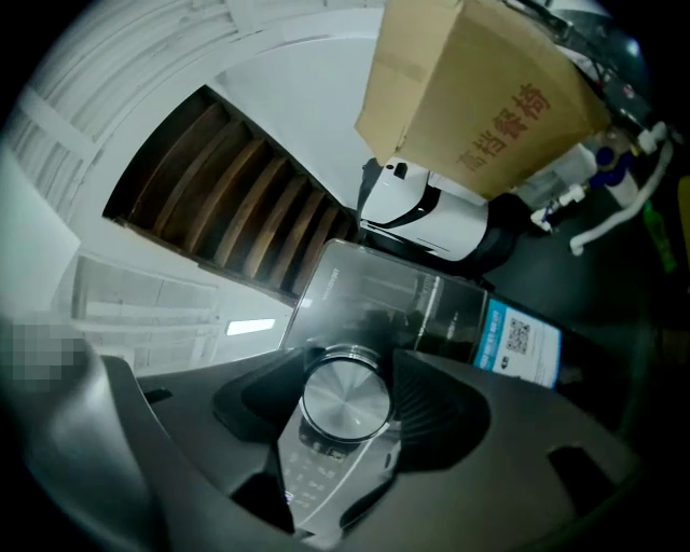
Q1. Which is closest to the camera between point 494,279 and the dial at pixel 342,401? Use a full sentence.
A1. Between point 494,279 and the dial at pixel 342,401, the lens is nearest to the dial at pixel 342,401.

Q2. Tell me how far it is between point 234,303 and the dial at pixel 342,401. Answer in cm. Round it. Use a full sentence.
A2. The 3D distance between point 234,303 and the dial at pixel 342,401 comes to 266 centimeters.

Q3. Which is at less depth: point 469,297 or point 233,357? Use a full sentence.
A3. In this photo, of point 469,297 and point 233,357, the one closer to the camera is point 469,297.

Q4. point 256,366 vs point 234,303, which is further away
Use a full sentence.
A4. As for point 256,366 and point 234,303, the farther away is point 234,303.

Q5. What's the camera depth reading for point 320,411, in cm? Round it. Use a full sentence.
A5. The photo places point 320,411 at a depth of 8 centimeters.

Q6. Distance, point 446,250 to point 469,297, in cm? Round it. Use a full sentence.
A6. The estimated distance from point 469,297 to point 446,250 is 108 centimeters.

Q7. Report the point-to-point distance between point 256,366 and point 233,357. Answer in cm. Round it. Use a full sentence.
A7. Measured in 3D, the distance from point 256,366 to point 233,357 is 284 centimeters.

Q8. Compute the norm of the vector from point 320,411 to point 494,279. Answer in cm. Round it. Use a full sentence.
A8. The distance separating point 320,411 and point 494,279 is roughly 146 centimeters.

